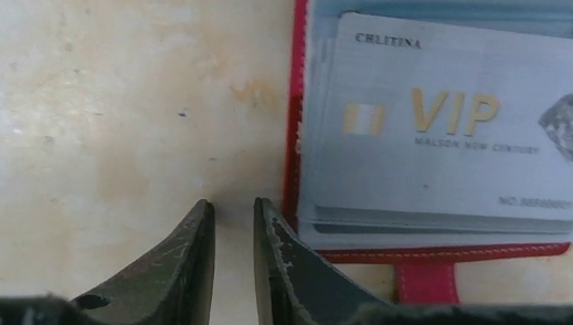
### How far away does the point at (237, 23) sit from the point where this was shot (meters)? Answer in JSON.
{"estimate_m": 0.131}

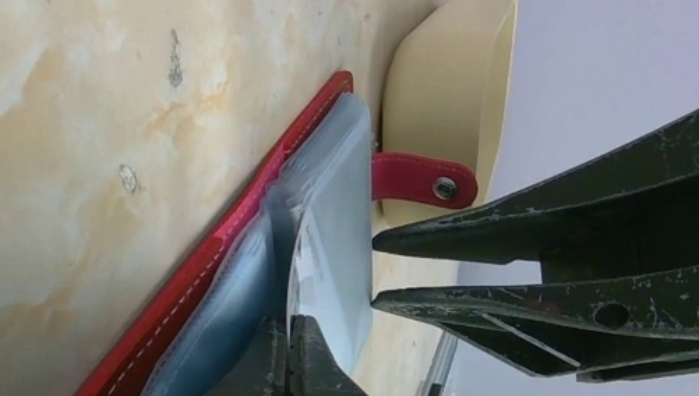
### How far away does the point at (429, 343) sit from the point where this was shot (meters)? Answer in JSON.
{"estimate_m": 0.558}

